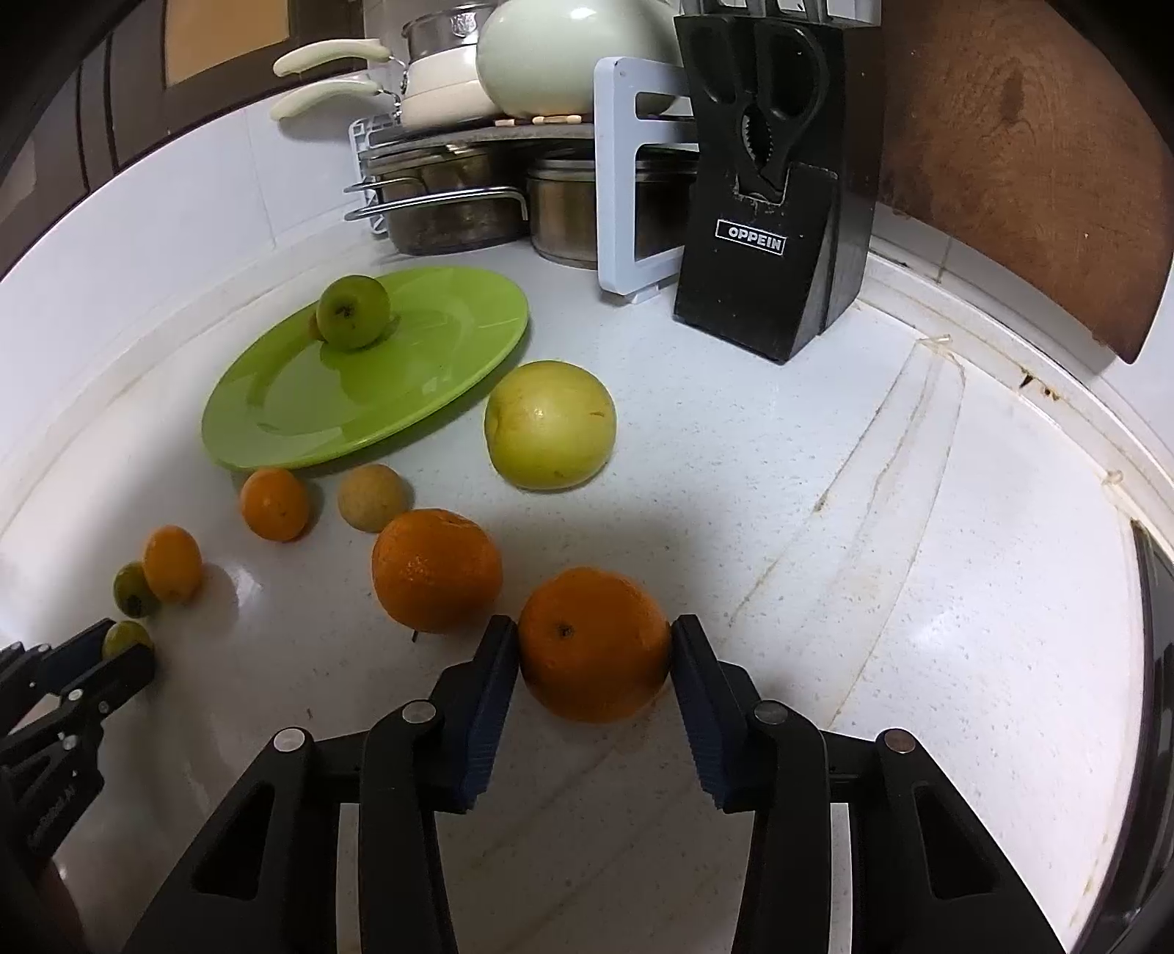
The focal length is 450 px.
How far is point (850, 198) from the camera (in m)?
0.180
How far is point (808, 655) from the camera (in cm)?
13.3
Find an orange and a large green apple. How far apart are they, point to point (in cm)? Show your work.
Orange: at (593, 634), depth ≈ 10.4 cm
Large green apple: at (548, 415), depth ≈ 15.1 cm
Difference in the image plane ≈ 6.3 cm
Depth difference = 15.1 - 10.4 = 4.7 cm
Distance = √(difference in the image plane² + depth difference²) = √(6.3² + 4.7²) = 7.9 cm
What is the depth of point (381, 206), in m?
0.306
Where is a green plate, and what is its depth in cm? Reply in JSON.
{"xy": [295, 402], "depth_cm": 22.3}
